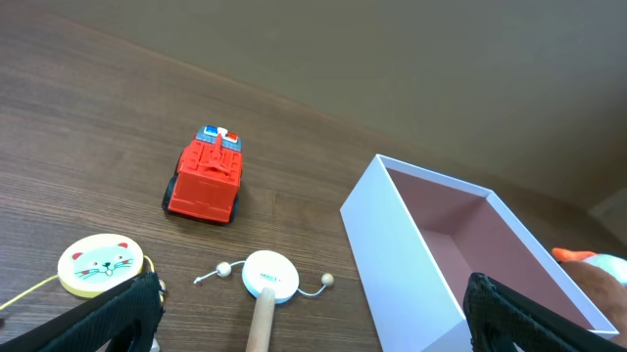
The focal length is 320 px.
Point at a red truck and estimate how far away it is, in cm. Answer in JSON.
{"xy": [203, 186], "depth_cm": 24.9}
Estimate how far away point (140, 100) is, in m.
0.403
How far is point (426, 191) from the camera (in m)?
0.401
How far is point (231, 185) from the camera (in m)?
0.253
